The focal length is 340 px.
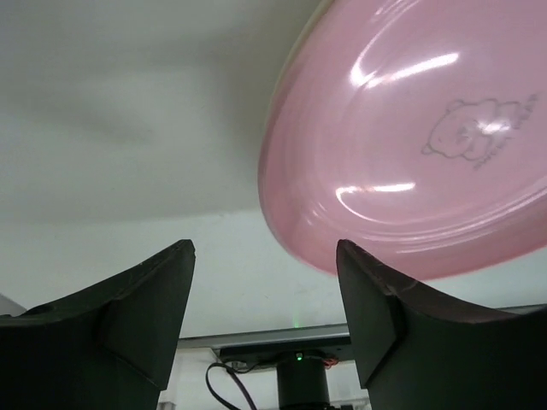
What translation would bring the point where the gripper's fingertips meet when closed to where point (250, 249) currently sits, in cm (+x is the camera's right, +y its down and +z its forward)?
(-1.2, 1.3, 9.4)

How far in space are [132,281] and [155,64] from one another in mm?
87

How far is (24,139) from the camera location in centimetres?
15.6

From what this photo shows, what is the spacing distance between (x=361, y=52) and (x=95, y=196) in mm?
159

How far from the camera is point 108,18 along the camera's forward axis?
118 millimetres

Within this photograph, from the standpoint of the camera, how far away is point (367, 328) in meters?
0.10

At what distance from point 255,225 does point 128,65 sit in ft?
0.40

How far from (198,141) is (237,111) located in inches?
1.03

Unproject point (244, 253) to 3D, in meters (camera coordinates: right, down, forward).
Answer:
(-0.023, 0.032, 0.246)

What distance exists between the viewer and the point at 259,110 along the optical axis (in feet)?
0.50

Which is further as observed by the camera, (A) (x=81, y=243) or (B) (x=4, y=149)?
(A) (x=81, y=243)

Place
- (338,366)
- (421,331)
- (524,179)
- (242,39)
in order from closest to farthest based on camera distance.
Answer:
(421,331)
(242,39)
(524,179)
(338,366)

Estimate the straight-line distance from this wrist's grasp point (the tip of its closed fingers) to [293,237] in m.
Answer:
0.02

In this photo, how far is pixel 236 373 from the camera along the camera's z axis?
18.38 inches

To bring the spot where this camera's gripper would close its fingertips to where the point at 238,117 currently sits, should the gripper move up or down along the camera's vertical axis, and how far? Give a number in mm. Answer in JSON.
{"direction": "up", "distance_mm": 59}

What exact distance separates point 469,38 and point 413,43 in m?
0.02

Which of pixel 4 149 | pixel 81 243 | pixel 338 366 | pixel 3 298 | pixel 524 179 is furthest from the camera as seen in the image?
pixel 338 366

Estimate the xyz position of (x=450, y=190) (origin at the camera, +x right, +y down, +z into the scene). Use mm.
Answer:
(99, -11, 188)

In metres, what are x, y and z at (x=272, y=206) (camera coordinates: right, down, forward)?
(-0.002, -0.002, 0.149)

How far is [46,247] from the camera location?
226 mm

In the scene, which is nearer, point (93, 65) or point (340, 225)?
point (93, 65)

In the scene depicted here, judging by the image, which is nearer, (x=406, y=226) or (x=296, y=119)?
(x=296, y=119)

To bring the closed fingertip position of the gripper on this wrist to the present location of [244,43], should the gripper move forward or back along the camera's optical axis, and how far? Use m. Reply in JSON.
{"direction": "back", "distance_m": 0.022}

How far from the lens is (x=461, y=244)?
208mm

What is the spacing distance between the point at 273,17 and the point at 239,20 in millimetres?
13

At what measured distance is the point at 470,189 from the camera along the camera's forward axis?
18.8cm

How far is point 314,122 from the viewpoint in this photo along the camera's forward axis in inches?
5.44
